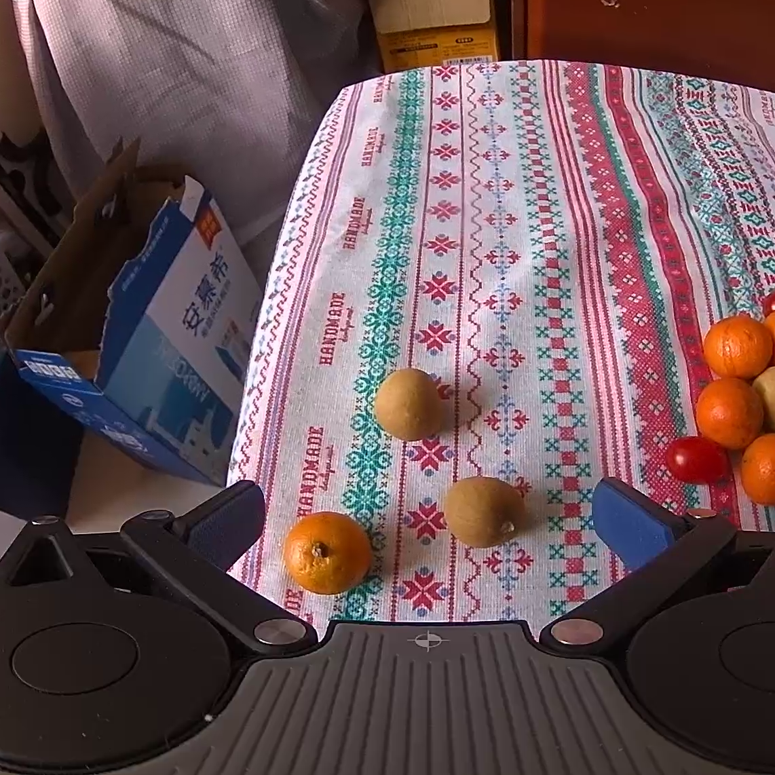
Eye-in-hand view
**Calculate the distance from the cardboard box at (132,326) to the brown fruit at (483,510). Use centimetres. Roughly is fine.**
35

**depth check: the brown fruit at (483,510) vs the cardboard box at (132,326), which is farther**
cardboard box

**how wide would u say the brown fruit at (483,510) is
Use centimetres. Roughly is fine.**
3

